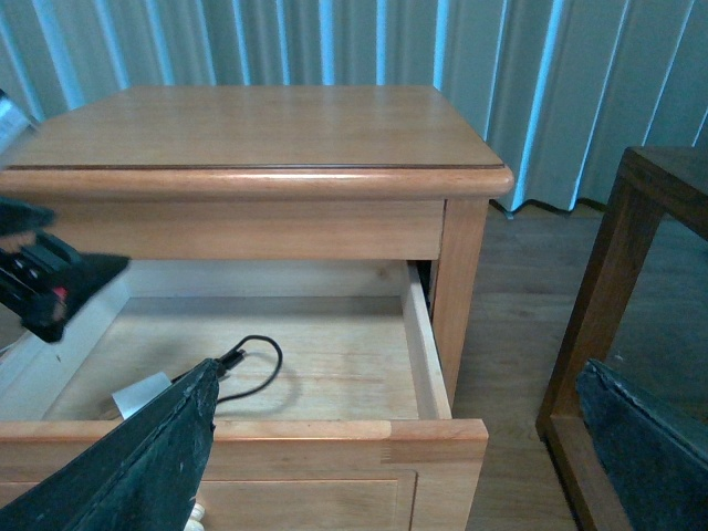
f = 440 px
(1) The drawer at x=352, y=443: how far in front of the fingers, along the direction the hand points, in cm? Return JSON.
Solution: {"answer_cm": 9.3}
